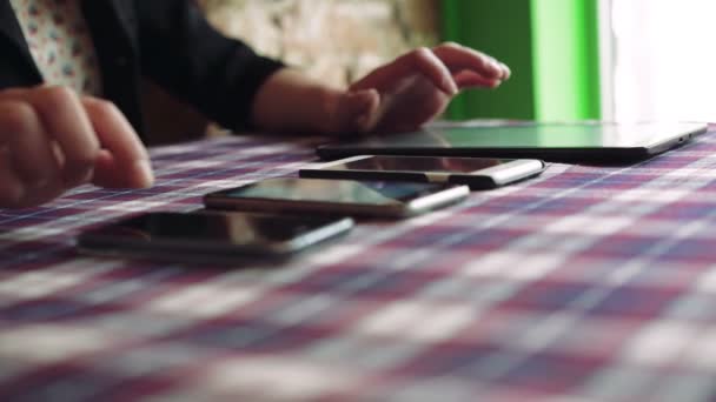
How far is the tablet seen at 525,140 from me, looking through this camera?
A: 129 centimetres
B: 89 centimetres
C: 187 centimetres

B

How far is point 289,325 from me, looking through this camera?
A: 32 centimetres
B: 60 centimetres
C: 9 centimetres
D: 17 centimetres

B

How far is the smartphone seen at 211,236 from me, looking through this camera?
A: 33 centimetres
B: 135 centimetres
C: 67 centimetres
D: 16 centimetres

C

How far is point 538,286 from me, looking through this camera?
A: 62 centimetres
B: 89 centimetres
C: 128 centimetres

A

How far is point 123,20 from me, looking through this camera?
A: 177 centimetres
B: 258 centimetres
C: 121 centimetres
D: 83 centimetres

C

How far is point 55,20 from me, looking through this camera?
A: 763 centimetres
B: 414 centimetres
C: 122 centimetres
D: 224 centimetres

C

Tell me how far it is between point 289,325 and the smartphone seen at 211,236.
A: 13 centimetres
B: 26 centimetres
C: 9 centimetres
D: 18 centimetres

C

